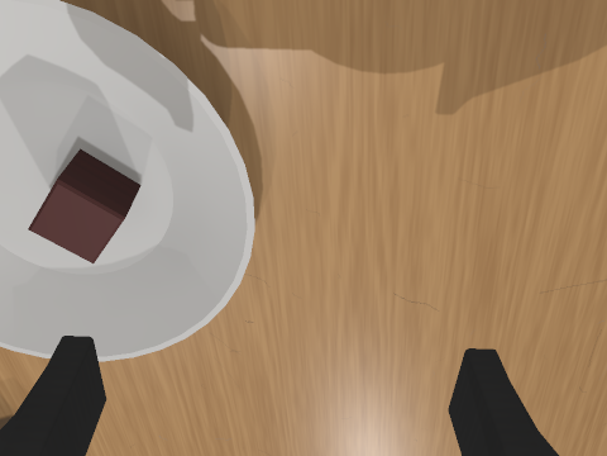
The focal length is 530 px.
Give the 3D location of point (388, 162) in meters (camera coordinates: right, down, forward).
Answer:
(0.035, -0.027, 0.216)

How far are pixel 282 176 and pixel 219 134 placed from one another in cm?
4.3

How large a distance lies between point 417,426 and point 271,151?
0.19m

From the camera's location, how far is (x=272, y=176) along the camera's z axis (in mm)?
218

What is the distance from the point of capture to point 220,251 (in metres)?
0.22

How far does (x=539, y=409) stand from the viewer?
0.30m

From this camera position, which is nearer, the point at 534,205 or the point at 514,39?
the point at 514,39

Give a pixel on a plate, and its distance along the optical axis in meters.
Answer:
(3,150), 0.204 meters

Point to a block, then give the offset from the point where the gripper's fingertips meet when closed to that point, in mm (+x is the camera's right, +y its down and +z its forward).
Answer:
(85, 207), offset (-74, -39, 76)

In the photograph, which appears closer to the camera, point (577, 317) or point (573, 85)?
point (573, 85)

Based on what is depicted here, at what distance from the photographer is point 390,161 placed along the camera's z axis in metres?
0.22

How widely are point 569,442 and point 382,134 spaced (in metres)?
0.24

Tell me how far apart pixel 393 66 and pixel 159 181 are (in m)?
0.10

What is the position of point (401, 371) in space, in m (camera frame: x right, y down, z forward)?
(0.052, 0.077, 0.285)

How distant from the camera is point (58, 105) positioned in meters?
0.20

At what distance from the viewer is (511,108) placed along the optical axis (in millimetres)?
205

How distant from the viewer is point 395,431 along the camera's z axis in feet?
1.03

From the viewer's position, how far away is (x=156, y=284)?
0.773 ft

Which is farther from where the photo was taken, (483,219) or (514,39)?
(483,219)
